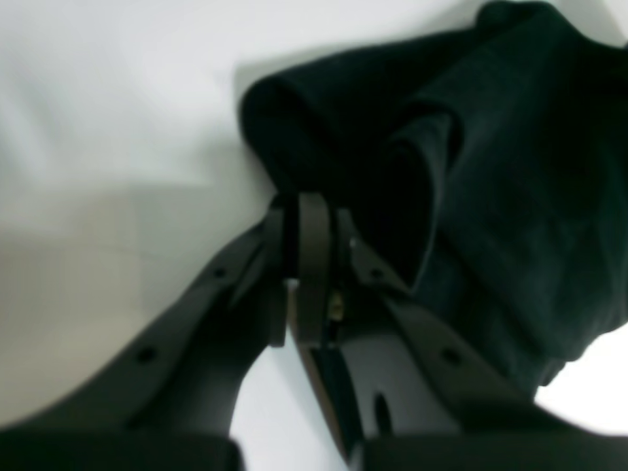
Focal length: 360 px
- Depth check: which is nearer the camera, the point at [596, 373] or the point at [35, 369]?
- The point at [35, 369].
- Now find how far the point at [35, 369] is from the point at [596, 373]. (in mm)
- 264 millimetres.
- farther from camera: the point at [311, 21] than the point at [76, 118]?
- Yes.
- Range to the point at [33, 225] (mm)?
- 83 millimetres.
